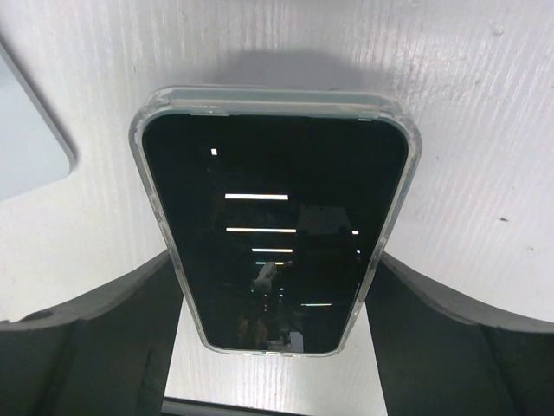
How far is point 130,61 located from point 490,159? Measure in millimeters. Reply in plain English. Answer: From point 130,61 to point 490,159 it is 161 mm.
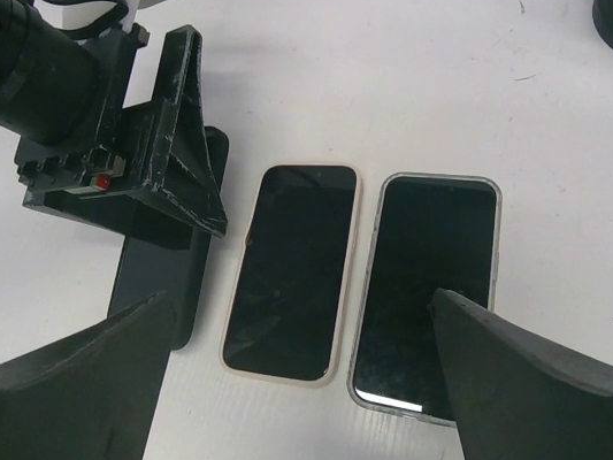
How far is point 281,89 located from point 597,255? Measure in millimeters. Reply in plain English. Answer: From point 281,89 to point 597,255 it is 255 mm.
